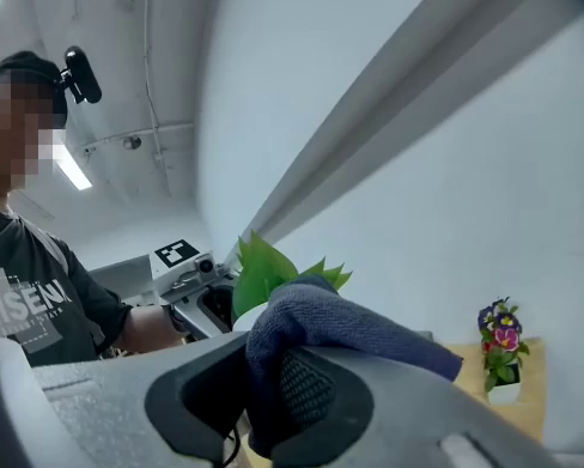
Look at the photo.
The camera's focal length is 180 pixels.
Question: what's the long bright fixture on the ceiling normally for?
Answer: It's a light, used to illuminate the room.

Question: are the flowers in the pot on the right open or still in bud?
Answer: Mostly open, in bloom

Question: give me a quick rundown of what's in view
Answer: A gripper is in the foreground with a dark blue cloth at its jaws, and there's a green leafy plant just behind it. A person in a cap and dark printed t-shirt is on the left, holding a device with a black-and-white marker on it. A pot of colorful flowers sits on the right against a plain pale wall.

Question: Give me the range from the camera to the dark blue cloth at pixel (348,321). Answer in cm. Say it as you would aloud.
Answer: eight centimetres

